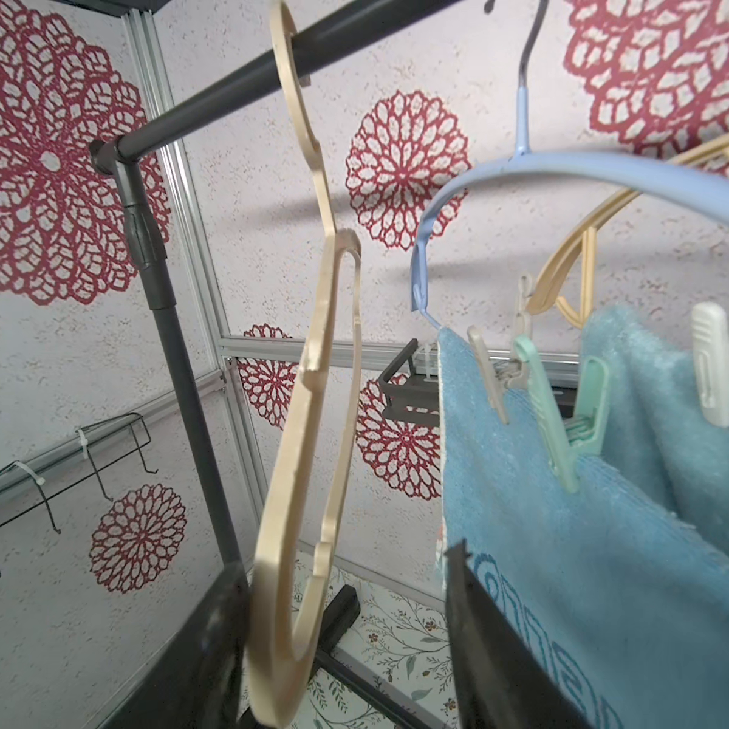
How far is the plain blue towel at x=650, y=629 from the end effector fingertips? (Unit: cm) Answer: 14.5 centimetres in a straight line.
